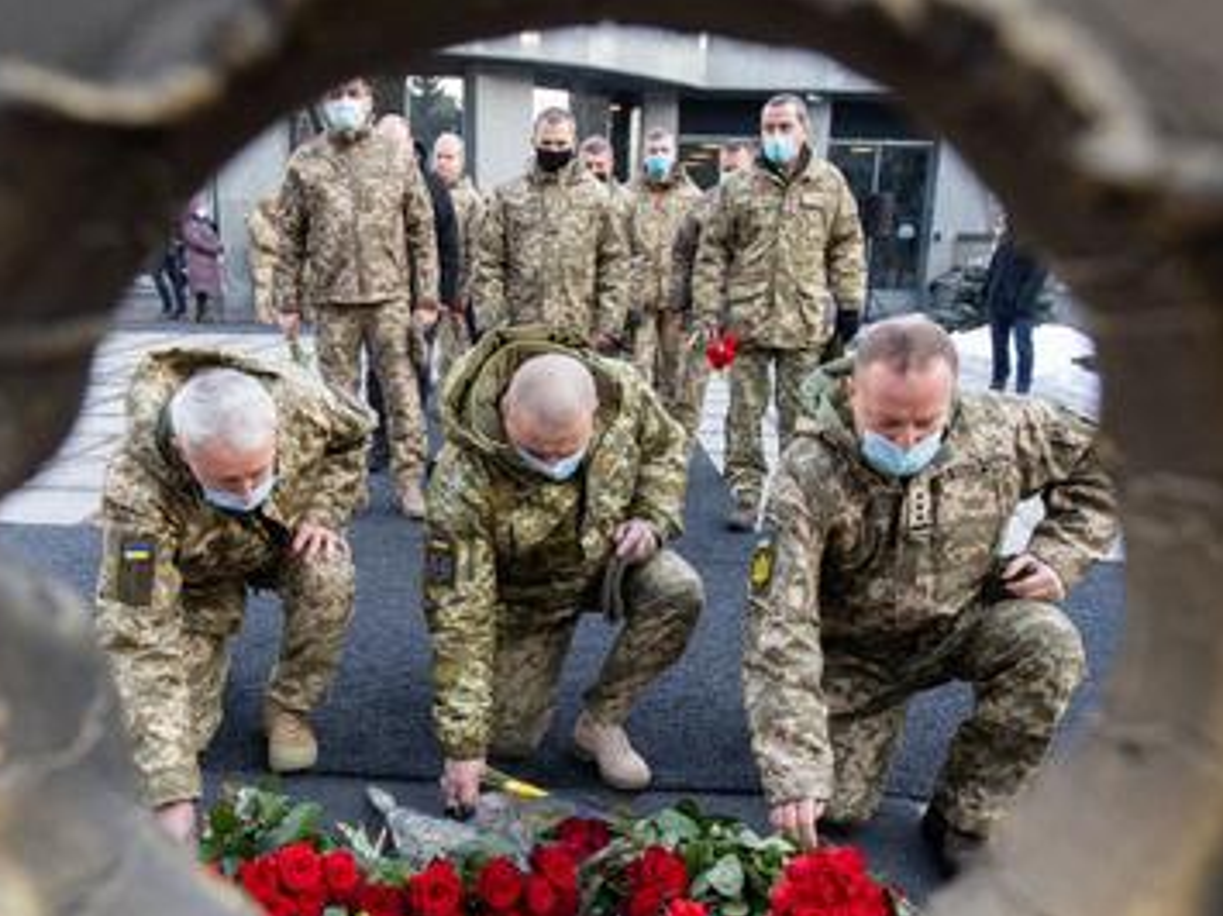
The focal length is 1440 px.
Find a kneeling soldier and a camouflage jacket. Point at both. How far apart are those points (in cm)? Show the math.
Kneeling soldier: at (914, 587), depth ≈ 275.5 cm
Camouflage jacket: at (897, 552), depth ≈ 275.0 cm
Offset across the image ≈ 7.5 cm
Depth offset = 275.5 - 275.0 = 0.5 cm
Straight-line distance = sqrt(offset across the image^2 + depth offset^2) = sqrt(7.5^2 + 0.5^2) = 7.5 cm
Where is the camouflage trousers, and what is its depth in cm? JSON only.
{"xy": [997, 721], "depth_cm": 272.2}
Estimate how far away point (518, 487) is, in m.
3.04
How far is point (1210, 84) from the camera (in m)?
1.03
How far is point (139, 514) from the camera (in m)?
2.78
